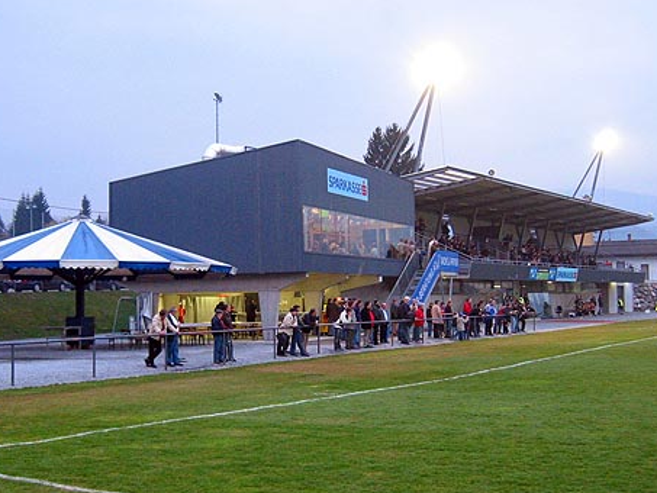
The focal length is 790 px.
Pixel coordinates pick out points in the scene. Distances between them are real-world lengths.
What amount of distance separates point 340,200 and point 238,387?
2283 centimetres

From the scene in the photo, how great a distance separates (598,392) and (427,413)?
4.04 m

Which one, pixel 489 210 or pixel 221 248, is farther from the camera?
pixel 489 210

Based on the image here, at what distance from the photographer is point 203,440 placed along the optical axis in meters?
9.59

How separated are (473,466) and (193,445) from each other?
3314mm

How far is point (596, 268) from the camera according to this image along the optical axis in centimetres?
6800

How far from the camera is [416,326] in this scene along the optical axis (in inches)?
1219

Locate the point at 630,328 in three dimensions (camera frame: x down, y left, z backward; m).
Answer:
(4.11, -15.08, -40.07)

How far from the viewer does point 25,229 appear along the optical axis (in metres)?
67.2

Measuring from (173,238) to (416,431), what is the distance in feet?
99.2

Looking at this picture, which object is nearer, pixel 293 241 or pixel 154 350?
pixel 154 350

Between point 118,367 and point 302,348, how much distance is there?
19.6 feet

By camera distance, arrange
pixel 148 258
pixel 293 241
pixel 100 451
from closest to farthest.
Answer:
1. pixel 100 451
2. pixel 148 258
3. pixel 293 241

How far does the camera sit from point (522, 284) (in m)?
58.3

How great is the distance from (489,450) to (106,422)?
5.55m

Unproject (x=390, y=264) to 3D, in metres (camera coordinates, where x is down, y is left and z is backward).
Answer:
(0.95, -3.25, -41.42)

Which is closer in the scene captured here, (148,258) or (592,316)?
(148,258)

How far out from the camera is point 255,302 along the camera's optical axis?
3818cm

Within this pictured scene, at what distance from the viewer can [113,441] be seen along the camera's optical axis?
960 cm

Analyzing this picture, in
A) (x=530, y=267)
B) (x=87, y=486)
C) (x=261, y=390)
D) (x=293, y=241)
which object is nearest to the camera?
(x=87, y=486)

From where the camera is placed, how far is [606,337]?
3243cm

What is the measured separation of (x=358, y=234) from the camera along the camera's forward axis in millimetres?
39144

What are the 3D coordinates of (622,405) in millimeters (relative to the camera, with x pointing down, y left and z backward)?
(2434, -4503, -12221)
